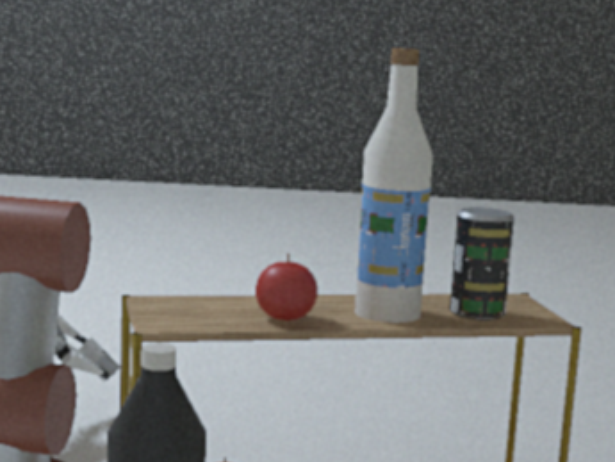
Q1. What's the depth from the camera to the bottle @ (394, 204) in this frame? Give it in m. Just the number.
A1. 1.32

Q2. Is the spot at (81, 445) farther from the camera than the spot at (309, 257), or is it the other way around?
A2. spot at (309, 257)

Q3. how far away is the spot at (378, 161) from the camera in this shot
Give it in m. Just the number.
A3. 1.32

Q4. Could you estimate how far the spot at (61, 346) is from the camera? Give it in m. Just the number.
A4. 1.62

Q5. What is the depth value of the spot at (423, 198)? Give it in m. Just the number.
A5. 1.34

